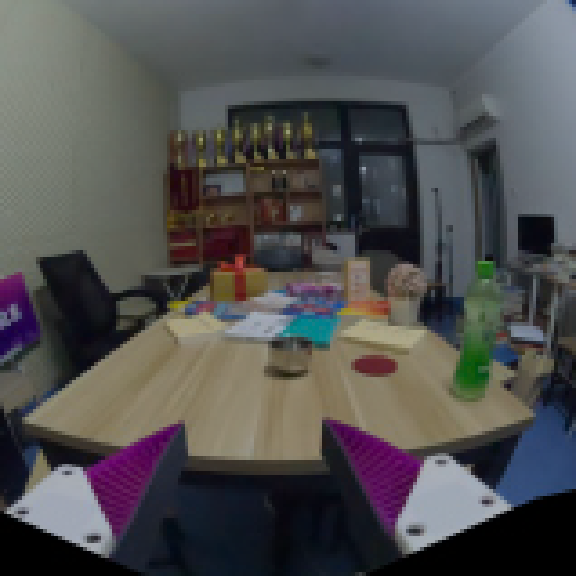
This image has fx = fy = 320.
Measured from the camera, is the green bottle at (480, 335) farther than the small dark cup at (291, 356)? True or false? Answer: False
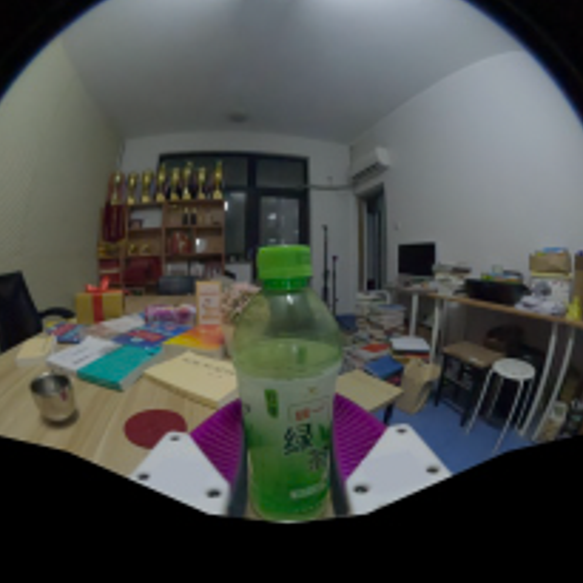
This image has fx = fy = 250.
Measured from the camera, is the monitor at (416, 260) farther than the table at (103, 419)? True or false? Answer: True
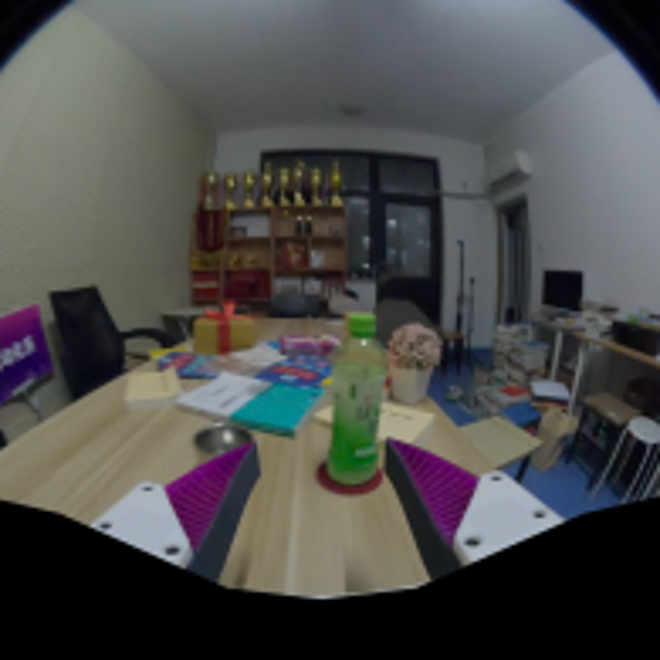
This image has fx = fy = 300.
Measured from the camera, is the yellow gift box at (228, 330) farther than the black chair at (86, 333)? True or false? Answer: False
